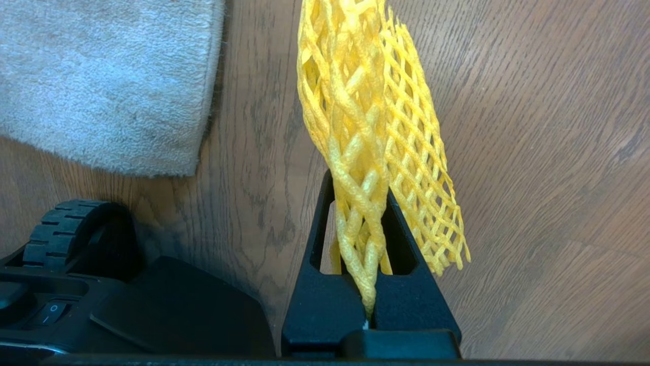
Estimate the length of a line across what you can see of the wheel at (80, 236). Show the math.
Actual size: about 13.3 cm
Endpoints: (32, 232), (135, 241)
Apparent size = sqrt((135 - 32)^2 + (241 - 232)^2) = 103 px
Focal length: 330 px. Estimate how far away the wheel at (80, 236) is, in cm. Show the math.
Depth = focal length * actual size / apparent size = 330 * 13.3 / 103 = 42.6 cm
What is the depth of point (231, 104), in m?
0.406
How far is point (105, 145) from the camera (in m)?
0.400
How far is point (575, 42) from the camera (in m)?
0.352
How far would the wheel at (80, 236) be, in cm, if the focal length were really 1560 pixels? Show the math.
Depth = focal length * actual size / apparent size = 1560 * 13.3 / 103 = 201.4 cm
